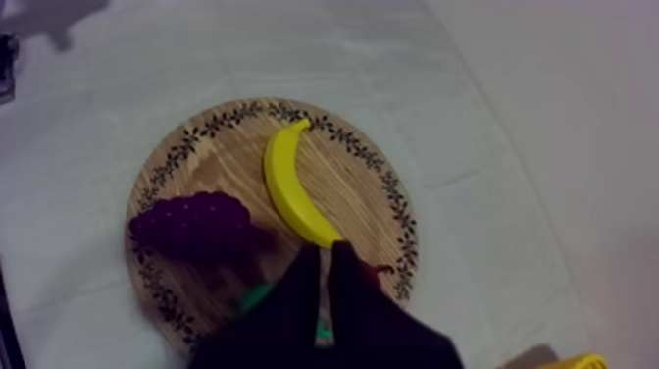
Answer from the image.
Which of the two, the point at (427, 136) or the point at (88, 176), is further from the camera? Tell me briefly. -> It would be the point at (427, 136).
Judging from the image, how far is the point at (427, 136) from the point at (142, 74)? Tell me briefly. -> Best guess: 36.3 centimetres.
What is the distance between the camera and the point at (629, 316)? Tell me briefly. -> 42.7 centimetres from the camera.
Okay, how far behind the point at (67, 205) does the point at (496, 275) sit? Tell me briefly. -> 14.7 centimetres, approximately.
